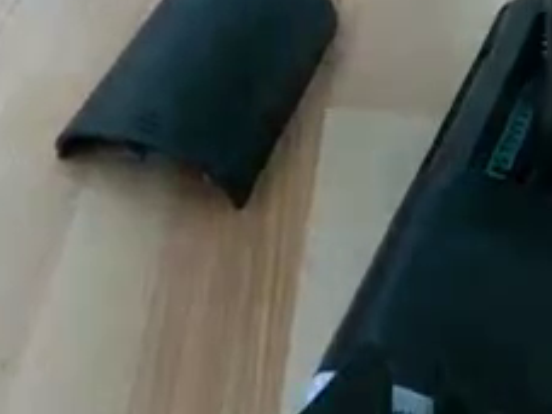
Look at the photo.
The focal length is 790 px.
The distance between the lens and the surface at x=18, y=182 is 16.4 centimeters.
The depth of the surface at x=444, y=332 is 10.7 centimeters.
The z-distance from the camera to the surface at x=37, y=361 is 13.9 centimeters.
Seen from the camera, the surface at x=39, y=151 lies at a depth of 16.9 centimeters.
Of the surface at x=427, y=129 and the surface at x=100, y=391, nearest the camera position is the surface at x=100, y=391.
